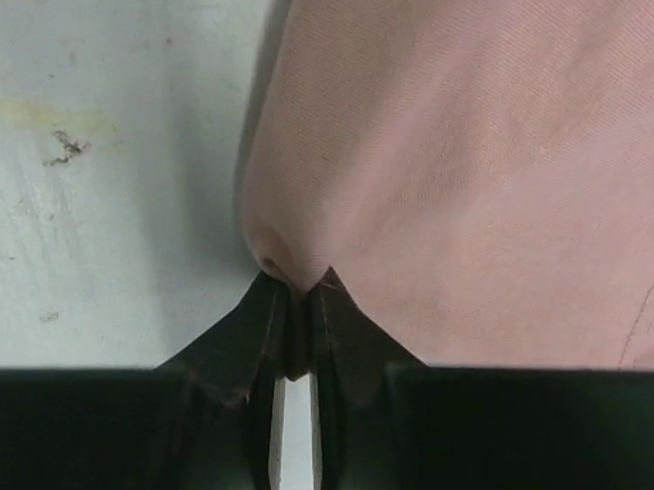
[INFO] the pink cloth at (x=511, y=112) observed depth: 134 millimeters
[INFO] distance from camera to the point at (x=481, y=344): 189 millimeters
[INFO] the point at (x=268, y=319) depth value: 102 millimeters
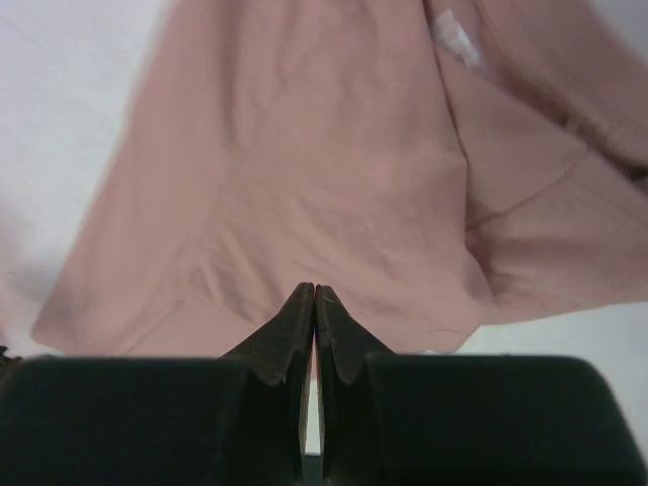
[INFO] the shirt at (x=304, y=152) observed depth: 211 millimeters
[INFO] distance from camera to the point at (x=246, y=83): 198 millimeters
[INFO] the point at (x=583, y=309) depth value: 208 millimeters
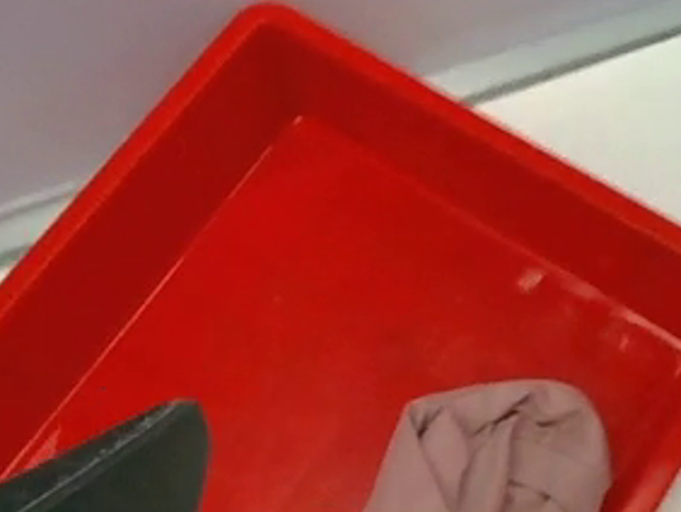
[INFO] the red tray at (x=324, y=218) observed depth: 514 millimeters
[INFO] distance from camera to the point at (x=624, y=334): 460 millimeters
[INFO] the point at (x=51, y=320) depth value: 462 millimeters
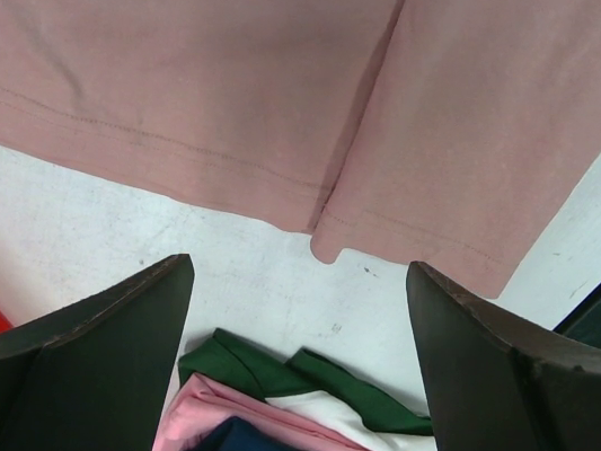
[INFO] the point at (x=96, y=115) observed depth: 215 millimeters
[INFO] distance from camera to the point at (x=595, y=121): 211 millimeters
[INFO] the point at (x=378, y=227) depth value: 246 millimeters
